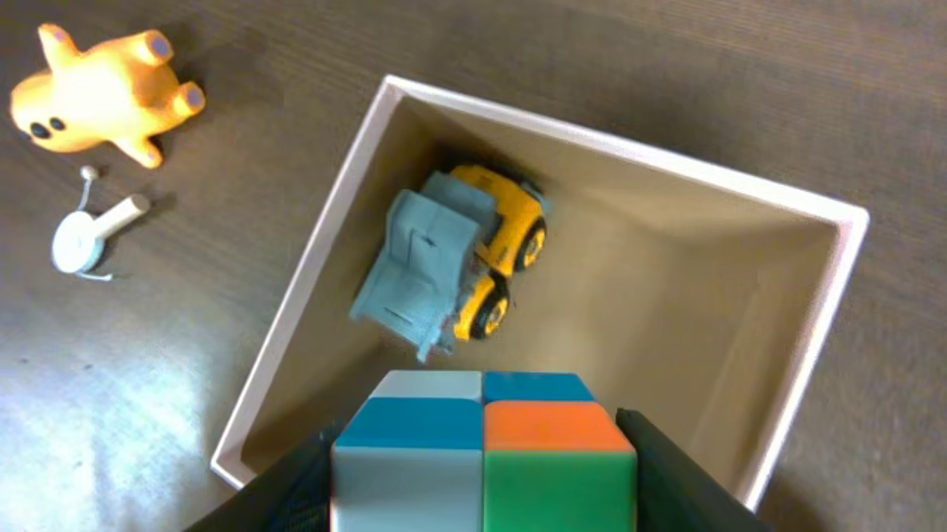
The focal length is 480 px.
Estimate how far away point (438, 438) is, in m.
0.078
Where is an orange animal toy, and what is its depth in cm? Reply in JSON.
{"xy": [110, 96], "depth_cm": 34.4}
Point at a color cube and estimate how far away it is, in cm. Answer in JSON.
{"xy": [452, 464], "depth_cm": 7.4}
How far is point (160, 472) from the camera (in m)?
0.332
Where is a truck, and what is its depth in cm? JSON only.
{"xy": [465, 226], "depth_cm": 21.4}
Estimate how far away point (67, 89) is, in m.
0.346
